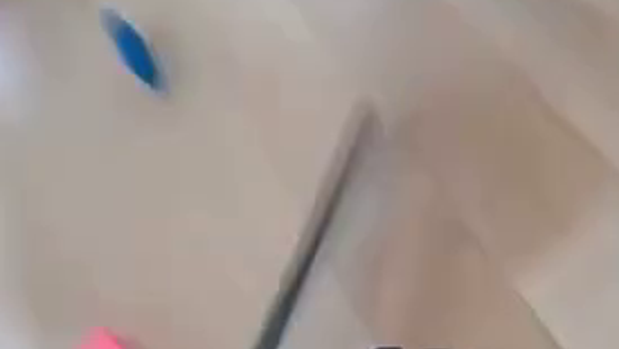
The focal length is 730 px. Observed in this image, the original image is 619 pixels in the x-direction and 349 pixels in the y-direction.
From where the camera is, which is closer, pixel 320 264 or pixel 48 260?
pixel 320 264

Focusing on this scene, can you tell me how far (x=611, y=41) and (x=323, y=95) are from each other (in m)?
0.117

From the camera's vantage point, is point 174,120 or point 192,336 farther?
point 174,120

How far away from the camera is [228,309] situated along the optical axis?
281mm

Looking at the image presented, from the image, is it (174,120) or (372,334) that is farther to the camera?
(174,120)

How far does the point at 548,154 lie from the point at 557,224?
26 mm

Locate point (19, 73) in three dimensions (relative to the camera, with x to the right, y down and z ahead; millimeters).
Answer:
(-181, -62, 477)

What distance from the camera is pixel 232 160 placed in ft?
1.062

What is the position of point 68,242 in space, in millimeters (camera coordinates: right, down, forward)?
(-117, 34, 360)

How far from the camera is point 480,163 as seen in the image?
0.251m

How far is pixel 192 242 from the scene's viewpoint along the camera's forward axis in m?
0.312

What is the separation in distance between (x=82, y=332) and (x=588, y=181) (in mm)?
221

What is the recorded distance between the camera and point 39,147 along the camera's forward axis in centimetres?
41.9

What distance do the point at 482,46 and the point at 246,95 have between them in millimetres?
113

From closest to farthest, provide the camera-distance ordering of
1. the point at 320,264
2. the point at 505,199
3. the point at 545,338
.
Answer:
the point at 545,338 < the point at 505,199 < the point at 320,264

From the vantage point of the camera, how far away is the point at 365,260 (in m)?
0.257

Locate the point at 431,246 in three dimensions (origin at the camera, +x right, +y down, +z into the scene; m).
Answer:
(0.041, 0.025, 0.245)

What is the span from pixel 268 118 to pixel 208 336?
100 millimetres

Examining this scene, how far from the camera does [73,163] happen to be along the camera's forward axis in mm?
392

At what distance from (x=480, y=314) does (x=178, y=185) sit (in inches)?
6.42

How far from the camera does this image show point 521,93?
0.257m

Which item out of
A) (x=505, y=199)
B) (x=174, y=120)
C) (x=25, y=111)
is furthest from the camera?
(x=25, y=111)

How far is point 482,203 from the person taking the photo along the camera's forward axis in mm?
243
